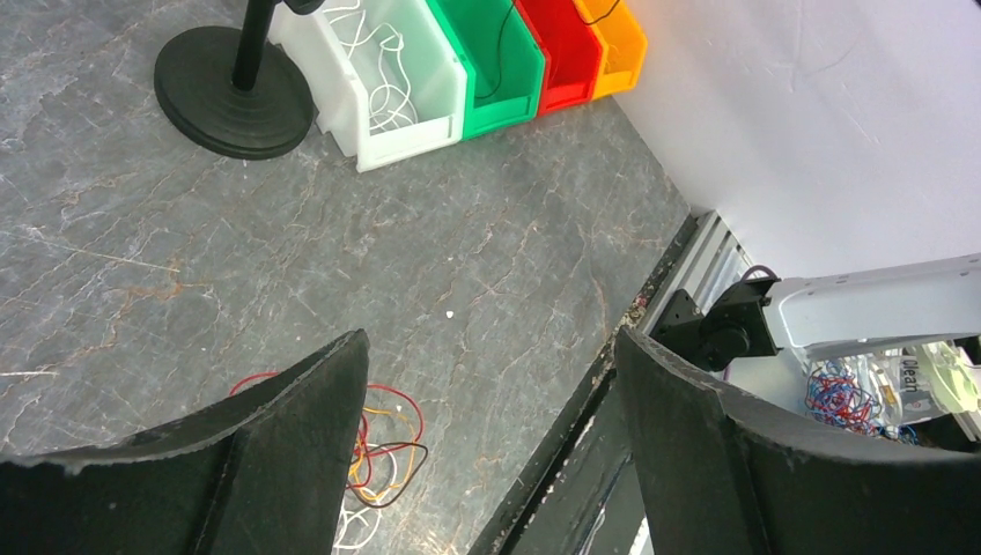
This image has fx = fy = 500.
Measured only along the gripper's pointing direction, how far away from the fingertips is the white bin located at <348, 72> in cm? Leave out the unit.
28.6
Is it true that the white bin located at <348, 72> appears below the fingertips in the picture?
no
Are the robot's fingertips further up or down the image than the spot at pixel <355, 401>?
up
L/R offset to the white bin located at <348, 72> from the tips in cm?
left: 11.2
